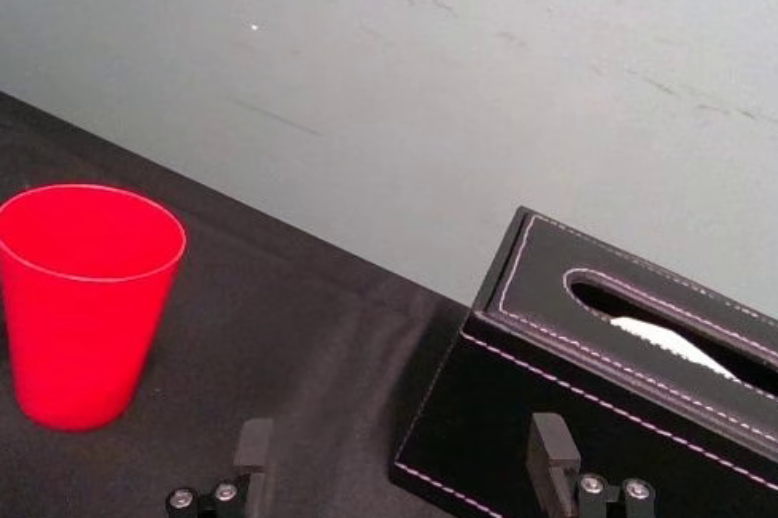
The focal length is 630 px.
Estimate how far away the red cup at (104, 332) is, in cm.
25.3
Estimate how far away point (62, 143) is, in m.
0.435
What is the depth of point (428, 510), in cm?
26.7
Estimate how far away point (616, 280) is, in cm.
29.4
